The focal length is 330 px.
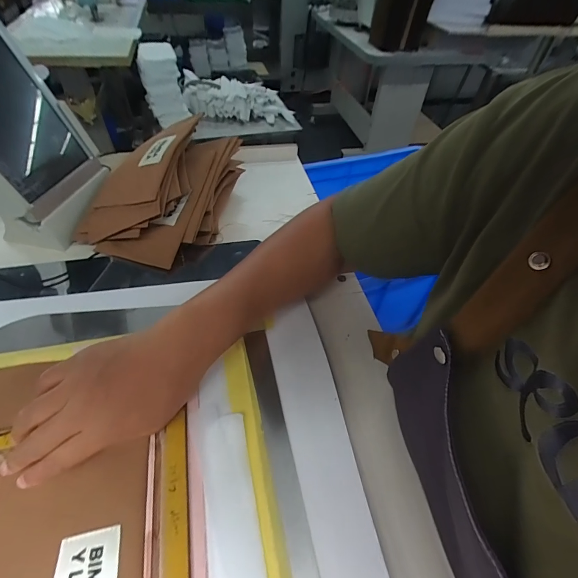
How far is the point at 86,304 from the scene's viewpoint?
0.368 metres

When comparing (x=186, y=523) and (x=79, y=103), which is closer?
(x=186, y=523)

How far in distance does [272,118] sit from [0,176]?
4.525 ft

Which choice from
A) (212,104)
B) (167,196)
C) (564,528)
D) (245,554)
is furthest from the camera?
(212,104)

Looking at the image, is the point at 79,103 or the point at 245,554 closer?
the point at 245,554

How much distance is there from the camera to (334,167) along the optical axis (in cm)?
73.7

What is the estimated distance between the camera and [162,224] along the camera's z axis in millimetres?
437

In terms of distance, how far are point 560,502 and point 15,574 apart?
13.20 inches

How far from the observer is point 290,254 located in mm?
338

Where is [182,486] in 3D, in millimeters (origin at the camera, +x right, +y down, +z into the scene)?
(-82, 152, 256)

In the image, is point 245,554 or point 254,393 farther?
point 254,393

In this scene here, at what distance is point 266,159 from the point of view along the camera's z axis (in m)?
0.631

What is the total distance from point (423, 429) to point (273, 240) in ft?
0.727

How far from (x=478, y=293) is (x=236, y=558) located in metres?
0.249

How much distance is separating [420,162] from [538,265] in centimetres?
12.6

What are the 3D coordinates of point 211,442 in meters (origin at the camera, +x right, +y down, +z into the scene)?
(-0.065, 0.129, 0.280)

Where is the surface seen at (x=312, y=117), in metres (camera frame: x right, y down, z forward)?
(0.184, -1.315, 2.555)

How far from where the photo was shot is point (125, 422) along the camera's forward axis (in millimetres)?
244

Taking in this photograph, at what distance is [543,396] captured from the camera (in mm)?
173

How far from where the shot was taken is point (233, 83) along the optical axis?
1.606 metres

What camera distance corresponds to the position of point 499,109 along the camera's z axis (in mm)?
222

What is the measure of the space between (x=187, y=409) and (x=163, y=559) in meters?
0.103

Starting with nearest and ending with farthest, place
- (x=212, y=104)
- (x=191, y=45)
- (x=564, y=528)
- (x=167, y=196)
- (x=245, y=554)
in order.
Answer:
1. (x=564, y=528)
2. (x=245, y=554)
3. (x=167, y=196)
4. (x=212, y=104)
5. (x=191, y=45)
